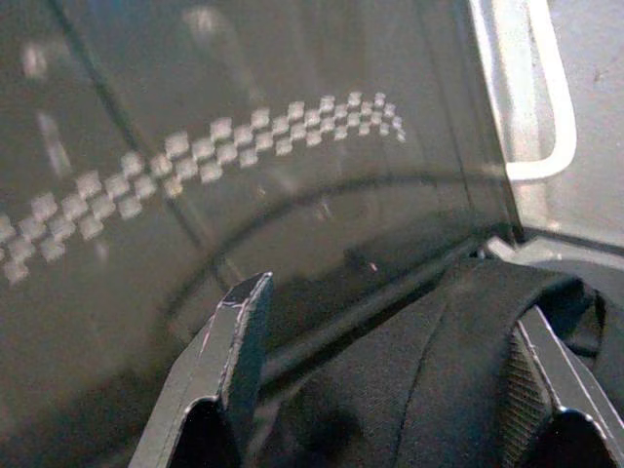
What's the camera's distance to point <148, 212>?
8.7 in.
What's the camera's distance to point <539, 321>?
3.3 in.
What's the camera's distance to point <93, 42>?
7.5 in.
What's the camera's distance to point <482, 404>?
3.2 in.
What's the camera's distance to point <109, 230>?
8.4 in.
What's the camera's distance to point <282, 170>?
10.0 in.
